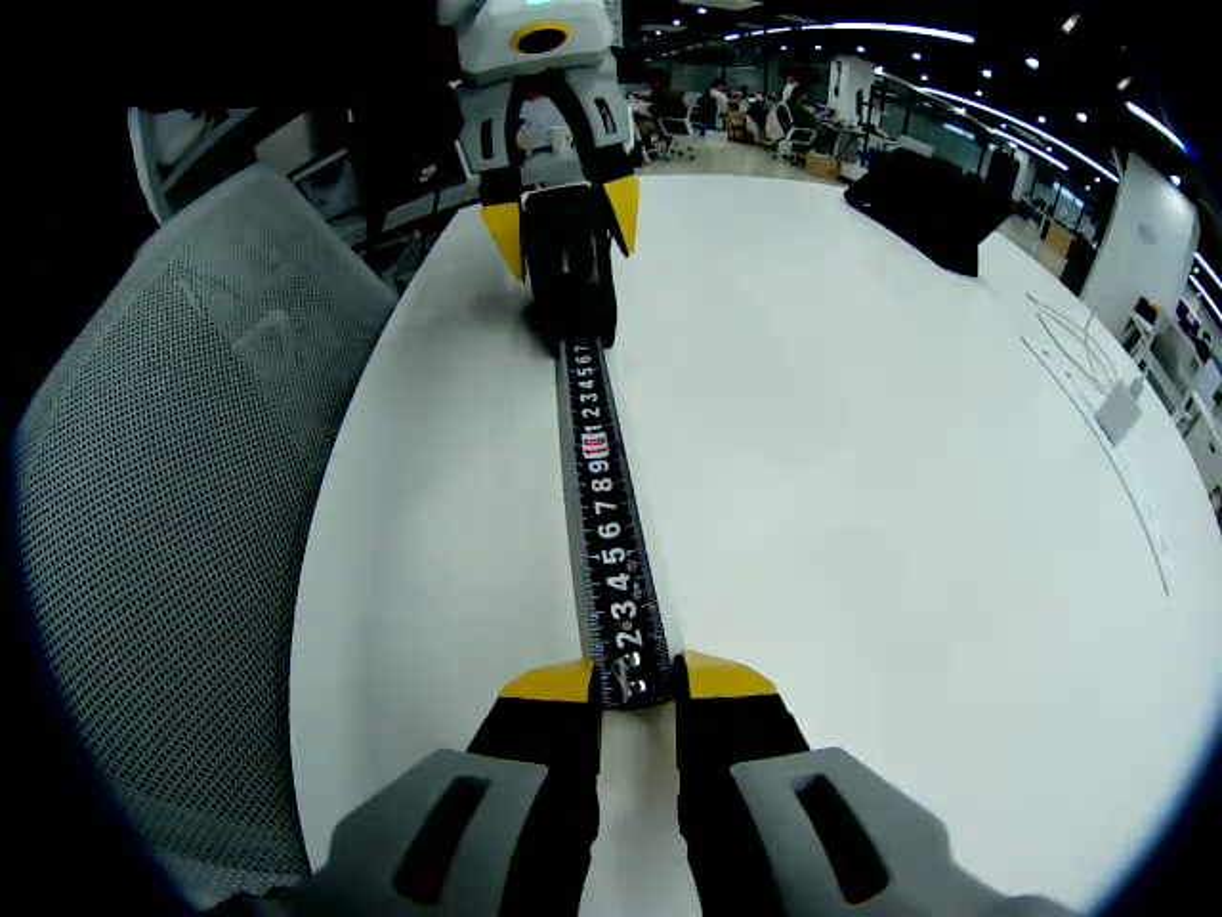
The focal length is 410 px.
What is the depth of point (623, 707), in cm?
11.0
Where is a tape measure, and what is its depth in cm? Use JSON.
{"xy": [617, 597], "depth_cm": 13.2}
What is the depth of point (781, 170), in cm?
301.8
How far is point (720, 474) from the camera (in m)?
0.168
